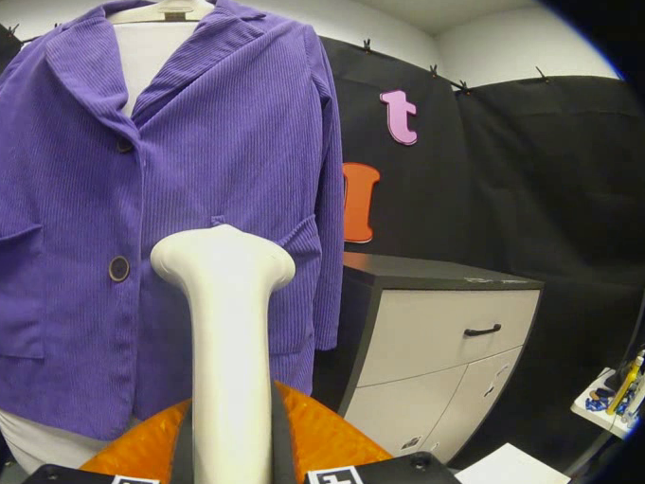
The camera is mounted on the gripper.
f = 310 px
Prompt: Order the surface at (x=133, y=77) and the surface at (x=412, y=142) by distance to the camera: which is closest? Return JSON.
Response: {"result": "surface at (x=133, y=77)"}

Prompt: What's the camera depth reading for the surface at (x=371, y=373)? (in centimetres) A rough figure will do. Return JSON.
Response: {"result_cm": 38}

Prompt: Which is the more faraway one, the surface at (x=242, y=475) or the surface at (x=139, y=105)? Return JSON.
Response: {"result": "surface at (x=139, y=105)"}

